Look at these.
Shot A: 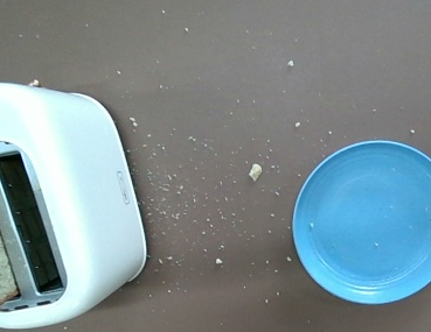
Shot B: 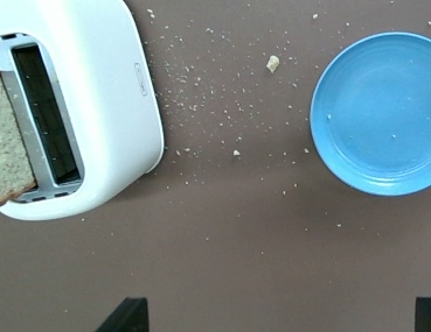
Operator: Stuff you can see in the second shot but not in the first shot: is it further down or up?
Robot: down
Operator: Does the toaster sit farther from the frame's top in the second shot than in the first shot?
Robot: no
